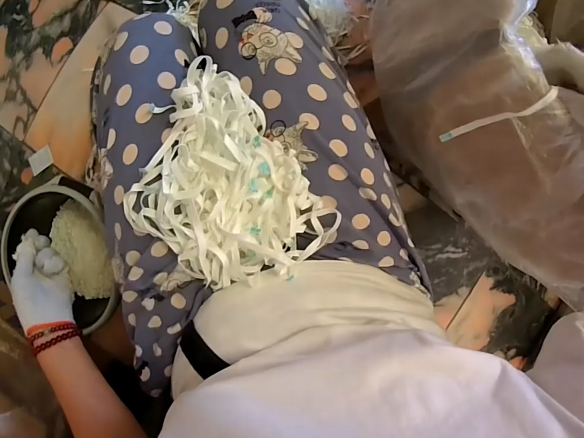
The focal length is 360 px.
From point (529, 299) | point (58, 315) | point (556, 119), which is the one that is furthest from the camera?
point (529, 299)

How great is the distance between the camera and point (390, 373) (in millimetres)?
225

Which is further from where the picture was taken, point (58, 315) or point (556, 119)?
point (58, 315)

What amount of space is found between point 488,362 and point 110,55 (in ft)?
1.432

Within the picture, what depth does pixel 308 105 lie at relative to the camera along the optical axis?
1.059ft

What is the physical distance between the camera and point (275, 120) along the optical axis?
331 millimetres

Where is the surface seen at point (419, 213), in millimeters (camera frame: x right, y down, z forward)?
(298, -15, 794)

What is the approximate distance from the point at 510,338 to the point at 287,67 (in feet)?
3.310

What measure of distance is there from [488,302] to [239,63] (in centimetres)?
89.7

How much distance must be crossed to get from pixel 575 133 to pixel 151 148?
39.3 cm

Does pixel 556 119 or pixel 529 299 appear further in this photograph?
pixel 529 299

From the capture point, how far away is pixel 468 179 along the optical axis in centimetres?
38.6

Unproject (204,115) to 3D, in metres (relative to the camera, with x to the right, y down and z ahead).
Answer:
(-0.079, -0.093, 0.302)

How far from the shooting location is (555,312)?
2.944 feet

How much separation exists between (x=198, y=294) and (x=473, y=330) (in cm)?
81.7

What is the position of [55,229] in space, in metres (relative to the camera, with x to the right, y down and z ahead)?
(-0.471, 0.008, 0.589)

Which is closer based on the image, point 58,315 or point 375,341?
point 375,341

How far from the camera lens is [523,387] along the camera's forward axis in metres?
0.200

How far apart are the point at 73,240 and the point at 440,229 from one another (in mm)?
816

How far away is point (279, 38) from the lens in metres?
0.307

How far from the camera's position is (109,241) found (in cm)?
36.5

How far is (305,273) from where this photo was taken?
32.7cm

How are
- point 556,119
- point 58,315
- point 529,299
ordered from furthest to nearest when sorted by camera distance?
point 529,299 → point 58,315 → point 556,119
